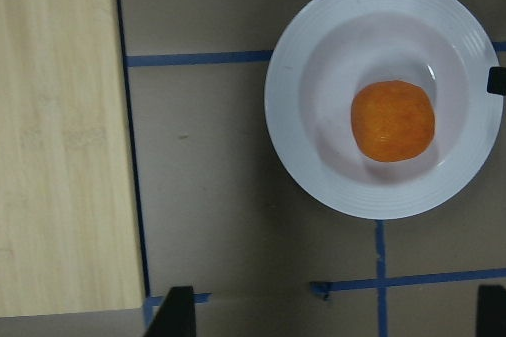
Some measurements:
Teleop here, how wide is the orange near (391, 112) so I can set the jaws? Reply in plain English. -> Side to side, the width of the orange near (391, 112) is about 0.074 m.
